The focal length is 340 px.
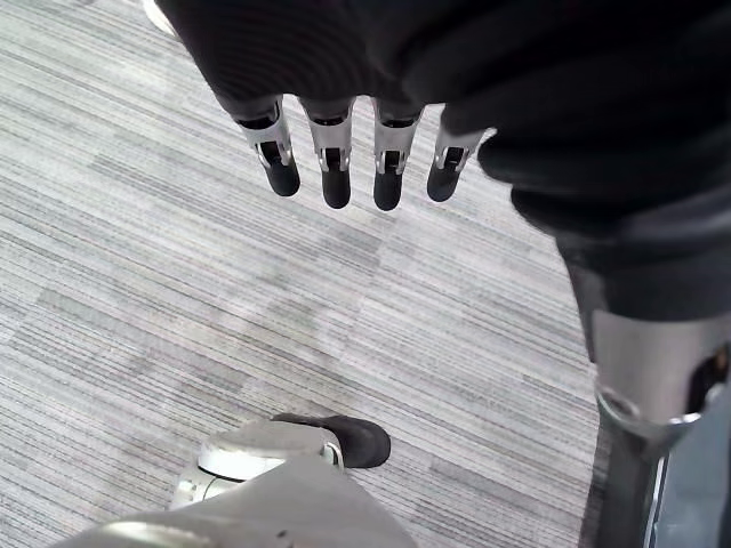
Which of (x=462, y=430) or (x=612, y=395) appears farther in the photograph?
(x=462, y=430)

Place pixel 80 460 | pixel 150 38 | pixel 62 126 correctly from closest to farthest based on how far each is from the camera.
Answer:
pixel 80 460 → pixel 62 126 → pixel 150 38

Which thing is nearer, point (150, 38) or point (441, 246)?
point (441, 246)

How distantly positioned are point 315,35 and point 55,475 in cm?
65.8

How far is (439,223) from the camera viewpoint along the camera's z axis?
25.81 inches

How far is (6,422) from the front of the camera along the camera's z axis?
18.75 inches

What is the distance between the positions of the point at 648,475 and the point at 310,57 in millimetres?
618

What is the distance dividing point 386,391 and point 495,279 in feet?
0.920

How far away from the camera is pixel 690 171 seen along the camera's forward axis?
5.1 cm

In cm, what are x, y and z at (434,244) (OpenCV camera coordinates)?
(10.8, -7.2, 64.2)

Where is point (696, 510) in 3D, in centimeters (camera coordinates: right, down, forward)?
(40.9, 29.0, 43.7)

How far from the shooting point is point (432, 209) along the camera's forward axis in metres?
0.662

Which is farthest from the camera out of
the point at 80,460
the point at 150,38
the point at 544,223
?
the point at 150,38

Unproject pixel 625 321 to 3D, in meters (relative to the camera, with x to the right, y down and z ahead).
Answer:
(0.051, 0.008, 0.072)

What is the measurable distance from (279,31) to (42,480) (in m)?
0.663

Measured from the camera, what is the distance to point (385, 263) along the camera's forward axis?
620 millimetres

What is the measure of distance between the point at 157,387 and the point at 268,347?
0.546 ft

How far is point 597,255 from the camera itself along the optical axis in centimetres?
6.6

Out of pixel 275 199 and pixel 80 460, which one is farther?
pixel 275 199

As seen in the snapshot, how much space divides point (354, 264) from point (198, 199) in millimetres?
297

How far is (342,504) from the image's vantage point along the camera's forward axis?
21.9cm

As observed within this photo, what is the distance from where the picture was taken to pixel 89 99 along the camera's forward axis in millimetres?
643

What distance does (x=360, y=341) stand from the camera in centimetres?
57.4
